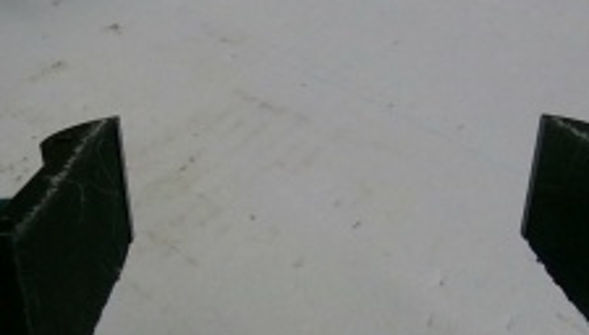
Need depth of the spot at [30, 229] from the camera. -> 3.0 in
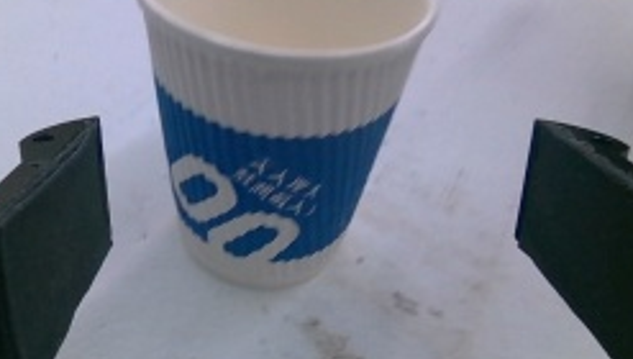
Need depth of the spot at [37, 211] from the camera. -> 3.0 in
